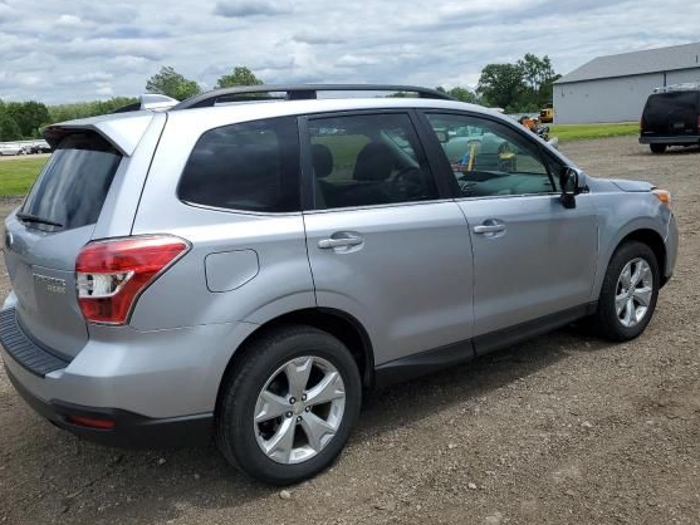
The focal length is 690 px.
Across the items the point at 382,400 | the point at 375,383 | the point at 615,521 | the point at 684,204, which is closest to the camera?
the point at 615,521

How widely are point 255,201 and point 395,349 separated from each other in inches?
43.8

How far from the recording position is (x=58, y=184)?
11.1ft

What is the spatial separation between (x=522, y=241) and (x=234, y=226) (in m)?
1.92

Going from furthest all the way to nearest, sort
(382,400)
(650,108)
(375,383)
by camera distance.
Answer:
(650,108), (382,400), (375,383)

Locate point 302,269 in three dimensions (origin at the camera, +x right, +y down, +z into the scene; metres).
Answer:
(-0.22, 0.03, 3.19)

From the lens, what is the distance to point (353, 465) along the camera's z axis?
355cm

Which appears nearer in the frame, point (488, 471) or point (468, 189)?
point (488, 471)

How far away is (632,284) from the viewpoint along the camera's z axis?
199 inches

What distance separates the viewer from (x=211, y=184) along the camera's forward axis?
3100 mm

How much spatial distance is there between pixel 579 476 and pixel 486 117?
2166 millimetres

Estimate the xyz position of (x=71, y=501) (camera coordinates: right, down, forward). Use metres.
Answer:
(-1.35, 1.16, 3.33)

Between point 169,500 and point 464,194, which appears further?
point 464,194

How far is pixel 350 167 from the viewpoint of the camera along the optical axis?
142 inches

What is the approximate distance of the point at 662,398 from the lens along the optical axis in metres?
4.14

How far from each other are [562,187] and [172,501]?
301 centimetres

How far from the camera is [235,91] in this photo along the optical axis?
3.46m

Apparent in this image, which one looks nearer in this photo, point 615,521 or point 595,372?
point 615,521

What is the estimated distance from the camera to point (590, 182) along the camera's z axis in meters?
4.80

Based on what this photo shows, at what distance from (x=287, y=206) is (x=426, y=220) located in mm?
836

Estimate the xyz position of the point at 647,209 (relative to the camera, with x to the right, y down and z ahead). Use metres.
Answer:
(2.16, -0.39, 5.04)

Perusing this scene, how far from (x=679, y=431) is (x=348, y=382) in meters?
1.82

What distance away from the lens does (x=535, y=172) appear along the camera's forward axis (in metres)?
4.50
